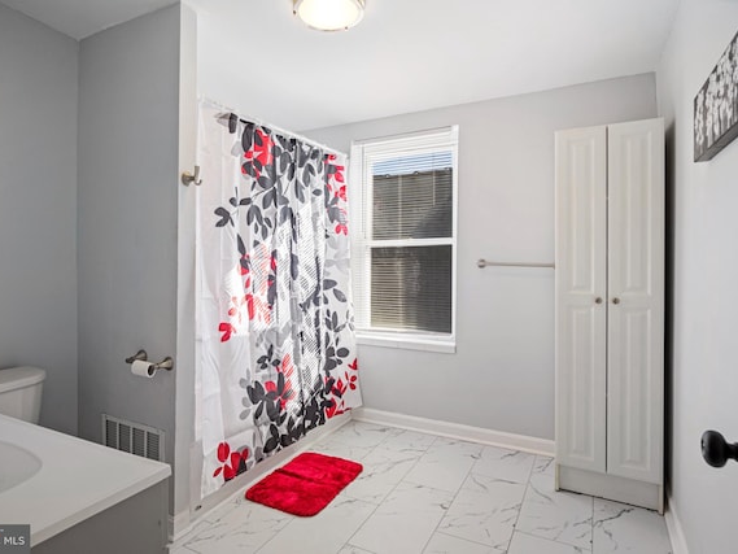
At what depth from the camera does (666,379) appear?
2.23 meters

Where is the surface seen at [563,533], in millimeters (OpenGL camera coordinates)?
(877, -1160, -2011)

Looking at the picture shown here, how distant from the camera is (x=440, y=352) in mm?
3107

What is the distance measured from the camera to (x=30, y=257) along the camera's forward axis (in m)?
1.96

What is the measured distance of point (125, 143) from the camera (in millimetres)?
1998

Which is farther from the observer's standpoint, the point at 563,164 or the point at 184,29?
the point at 563,164

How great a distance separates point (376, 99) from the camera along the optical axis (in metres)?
2.93

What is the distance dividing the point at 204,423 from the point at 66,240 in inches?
44.2

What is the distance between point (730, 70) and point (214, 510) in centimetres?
257

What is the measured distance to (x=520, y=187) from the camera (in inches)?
113

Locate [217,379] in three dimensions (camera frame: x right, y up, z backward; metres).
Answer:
(-0.76, -0.51, -2.16)

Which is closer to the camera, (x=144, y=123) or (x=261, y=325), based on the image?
(x=144, y=123)

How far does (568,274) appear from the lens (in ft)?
7.70

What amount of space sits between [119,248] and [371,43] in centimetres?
157

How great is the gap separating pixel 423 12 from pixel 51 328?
7.39 ft

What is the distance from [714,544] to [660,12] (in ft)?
6.84

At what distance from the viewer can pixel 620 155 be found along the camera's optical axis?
222cm

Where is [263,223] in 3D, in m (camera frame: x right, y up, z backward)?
(-0.59, 0.30, -2.45)

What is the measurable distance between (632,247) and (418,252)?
4.69ft

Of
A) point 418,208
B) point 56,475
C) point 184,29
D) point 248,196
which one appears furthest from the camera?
point 418,208

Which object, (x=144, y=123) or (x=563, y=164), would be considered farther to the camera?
(x=563, y=164)

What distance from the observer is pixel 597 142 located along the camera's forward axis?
2.28m

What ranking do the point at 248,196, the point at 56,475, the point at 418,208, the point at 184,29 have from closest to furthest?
the point at 56,475, the point at 184,29, the point at 248,196, the point at 418,208
